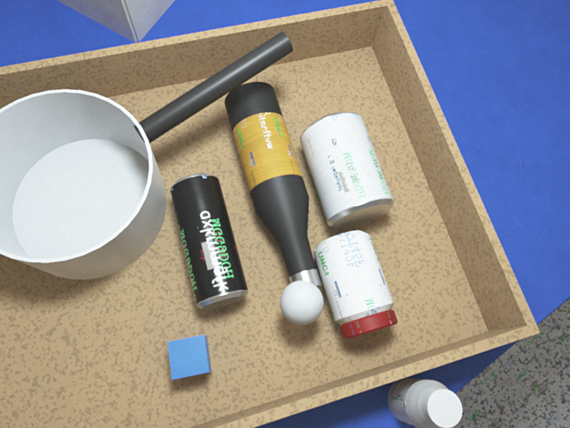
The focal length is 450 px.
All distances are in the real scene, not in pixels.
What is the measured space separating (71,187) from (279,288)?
0.256 meters

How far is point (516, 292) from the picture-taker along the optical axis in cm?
43.2

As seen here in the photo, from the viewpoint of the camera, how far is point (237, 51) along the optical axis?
53.1 cm

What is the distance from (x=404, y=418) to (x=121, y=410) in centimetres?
27.1

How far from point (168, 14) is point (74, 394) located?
0.466 metres

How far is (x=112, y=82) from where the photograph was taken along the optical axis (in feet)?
1.708

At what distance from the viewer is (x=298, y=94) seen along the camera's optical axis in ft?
1.857

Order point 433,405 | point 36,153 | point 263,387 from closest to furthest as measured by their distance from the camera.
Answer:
point 433,405, point 263,387, point 36,153

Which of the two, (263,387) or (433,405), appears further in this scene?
(263,387)

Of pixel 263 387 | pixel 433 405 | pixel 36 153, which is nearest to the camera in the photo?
pixel 433 405

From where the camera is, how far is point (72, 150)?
1.686 ft

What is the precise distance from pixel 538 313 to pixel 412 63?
12.38 inches

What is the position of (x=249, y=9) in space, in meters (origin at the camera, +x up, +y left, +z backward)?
(0.274, 0.047, -0.605)

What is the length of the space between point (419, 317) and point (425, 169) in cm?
17.4

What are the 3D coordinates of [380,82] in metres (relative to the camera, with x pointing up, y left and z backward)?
(0.169, -0.123, -0.581)

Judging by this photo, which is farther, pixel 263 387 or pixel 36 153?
pixel 36 153

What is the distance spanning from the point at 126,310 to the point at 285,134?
249mm

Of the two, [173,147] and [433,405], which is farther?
[173,147]

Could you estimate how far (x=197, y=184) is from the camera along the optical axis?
0.461 metres

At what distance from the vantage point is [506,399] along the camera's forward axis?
1.233 meters

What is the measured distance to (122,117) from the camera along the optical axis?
44.9 centimetres

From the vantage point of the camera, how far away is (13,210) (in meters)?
0.487

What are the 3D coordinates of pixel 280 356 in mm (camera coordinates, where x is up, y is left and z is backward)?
(-146, 4, -465)
